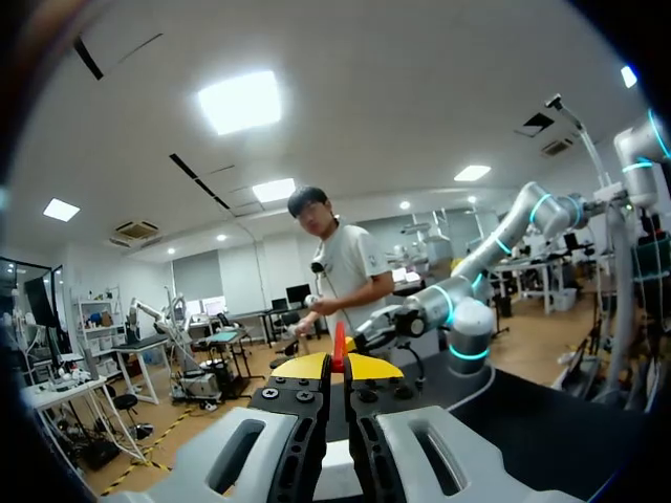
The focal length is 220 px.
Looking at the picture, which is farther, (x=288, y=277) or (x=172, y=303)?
(x=288, y=277)

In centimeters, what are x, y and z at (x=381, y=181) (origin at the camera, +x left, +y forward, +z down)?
(-68.0, 352.6, -129.7)

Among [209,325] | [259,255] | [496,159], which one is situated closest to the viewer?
[496,159]

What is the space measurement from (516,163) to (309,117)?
163.26 inches

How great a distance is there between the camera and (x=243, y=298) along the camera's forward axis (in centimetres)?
489.2

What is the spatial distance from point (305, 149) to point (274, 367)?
2.38 meters

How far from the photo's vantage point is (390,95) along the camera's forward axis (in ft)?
5.11

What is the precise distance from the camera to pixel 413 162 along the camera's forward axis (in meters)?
2.98

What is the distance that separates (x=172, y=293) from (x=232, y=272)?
75.88 inches

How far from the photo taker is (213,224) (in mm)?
3475

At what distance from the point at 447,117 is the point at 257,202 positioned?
2.96 metres

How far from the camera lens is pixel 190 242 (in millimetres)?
3872

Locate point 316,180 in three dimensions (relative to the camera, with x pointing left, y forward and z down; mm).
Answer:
(352, 3055, -1131)

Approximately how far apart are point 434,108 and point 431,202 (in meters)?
3.08

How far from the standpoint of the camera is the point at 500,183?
4390mm

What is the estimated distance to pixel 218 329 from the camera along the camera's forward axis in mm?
2351

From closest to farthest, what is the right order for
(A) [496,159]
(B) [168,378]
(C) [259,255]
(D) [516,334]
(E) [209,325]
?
(D) [516,334], (B) [168,378], (A) [496,159], (E) [209,325], (C) [259,255]

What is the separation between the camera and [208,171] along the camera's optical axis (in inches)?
80.13

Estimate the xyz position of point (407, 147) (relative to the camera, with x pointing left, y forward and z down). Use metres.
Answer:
(-0.861, 2.517, -1.445)

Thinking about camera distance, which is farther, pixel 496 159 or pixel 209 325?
pixel 209 325

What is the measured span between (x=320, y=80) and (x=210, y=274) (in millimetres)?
5046

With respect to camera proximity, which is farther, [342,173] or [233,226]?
[233,226]

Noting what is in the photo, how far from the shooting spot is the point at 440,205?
484.6cm
